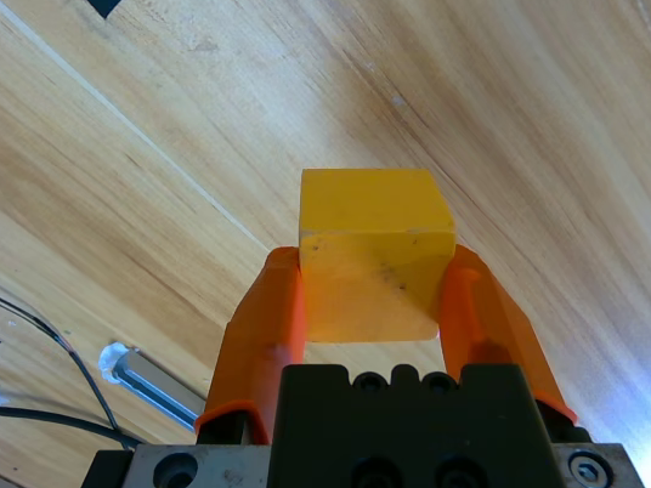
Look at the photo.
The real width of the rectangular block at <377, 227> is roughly 41 millimeters.
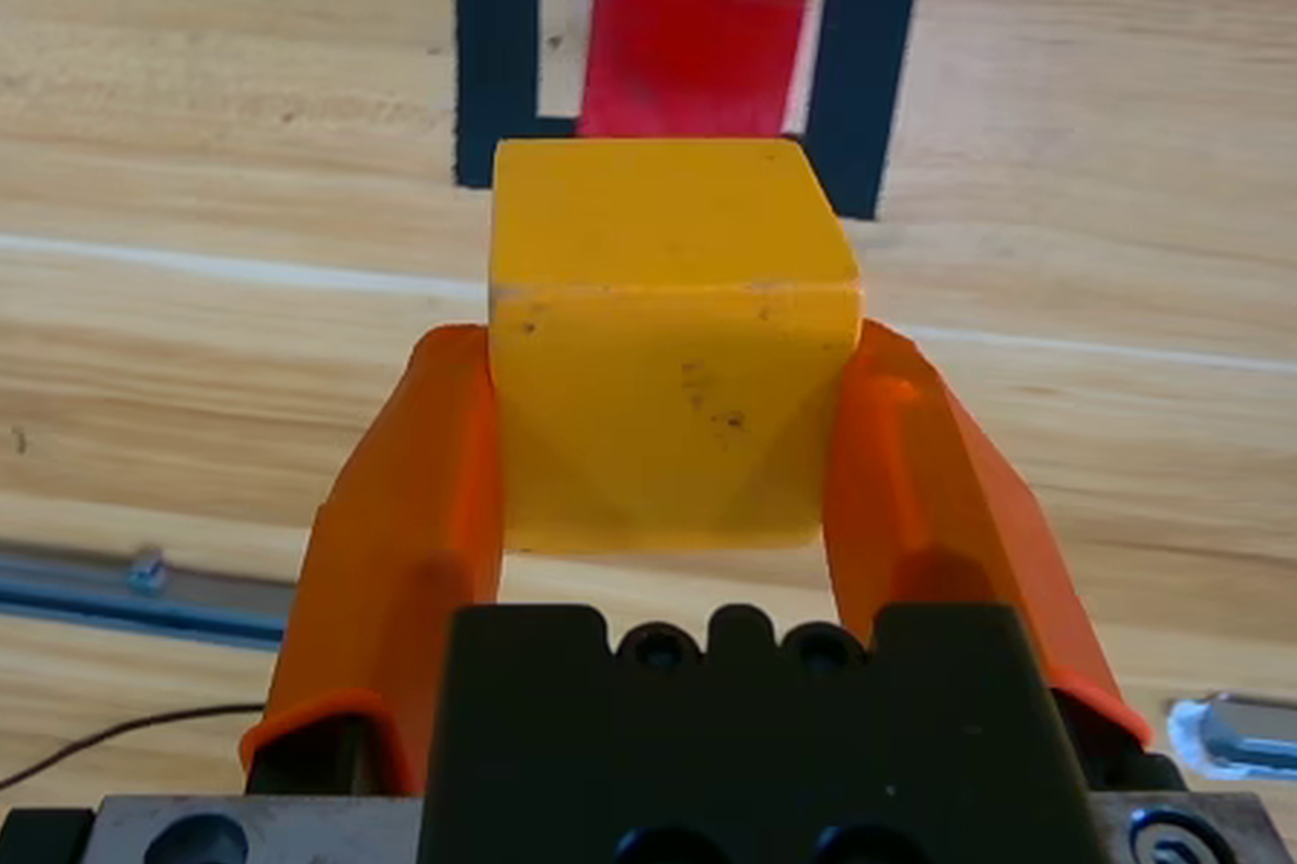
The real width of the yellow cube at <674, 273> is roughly 41 millimeters.
